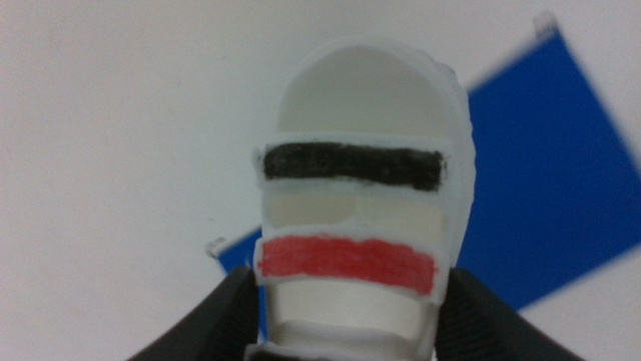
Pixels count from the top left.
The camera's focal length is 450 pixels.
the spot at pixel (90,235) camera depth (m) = 0.264
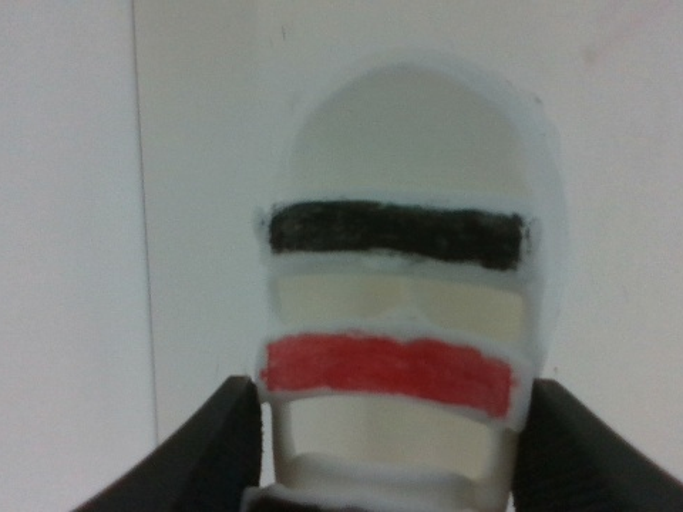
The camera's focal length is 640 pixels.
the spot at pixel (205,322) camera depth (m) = 0.368
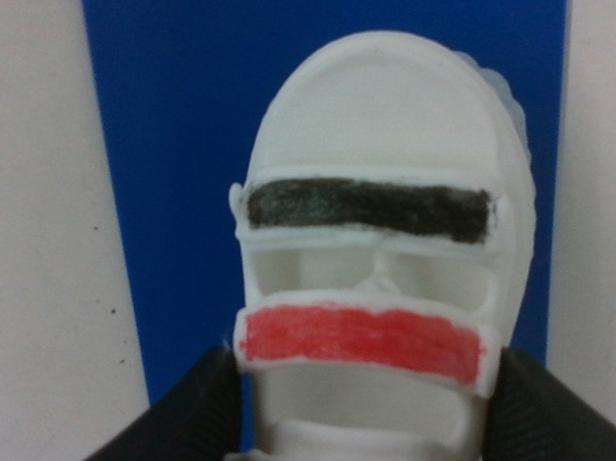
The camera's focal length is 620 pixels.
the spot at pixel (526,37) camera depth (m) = 0.132
